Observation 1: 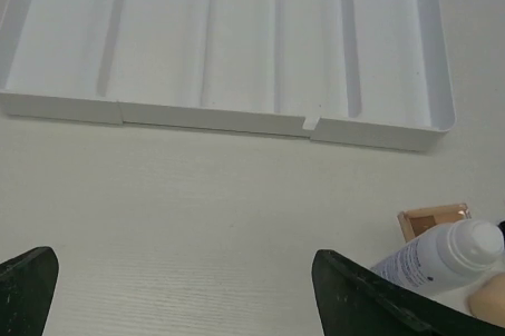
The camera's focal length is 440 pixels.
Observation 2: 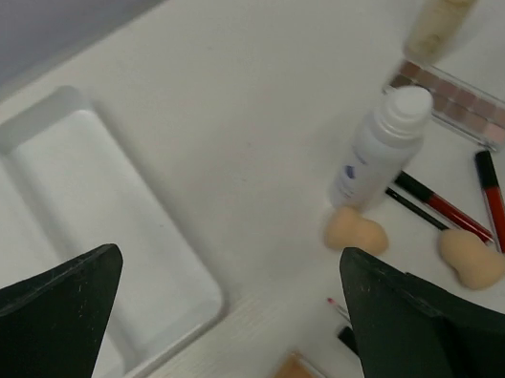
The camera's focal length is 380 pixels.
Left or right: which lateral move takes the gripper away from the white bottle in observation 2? Left.
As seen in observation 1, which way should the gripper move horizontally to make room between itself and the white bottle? Left.
